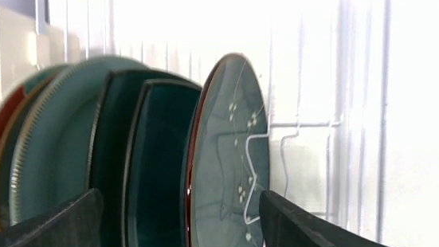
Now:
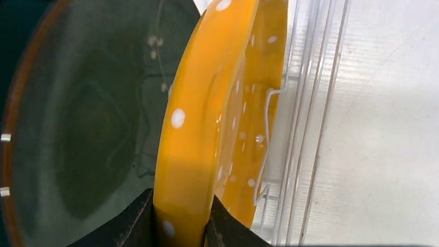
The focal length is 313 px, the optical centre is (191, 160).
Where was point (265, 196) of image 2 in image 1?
hidden
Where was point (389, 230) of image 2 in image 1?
out of view
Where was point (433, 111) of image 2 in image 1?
out of view
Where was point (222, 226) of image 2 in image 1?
on the gripper
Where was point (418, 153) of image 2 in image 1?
out of view
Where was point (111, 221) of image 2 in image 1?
on the gripper
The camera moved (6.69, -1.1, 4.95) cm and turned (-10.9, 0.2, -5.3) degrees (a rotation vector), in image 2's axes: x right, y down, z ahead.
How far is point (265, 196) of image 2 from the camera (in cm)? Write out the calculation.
Same point in image 1: hidden, so can't triangulate
Depth by eye ≈ 30.8 cm
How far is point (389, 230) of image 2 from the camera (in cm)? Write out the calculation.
Same point in image 1: out of view, so can't triangulate
Depth by eye ≈ 28.1 cm
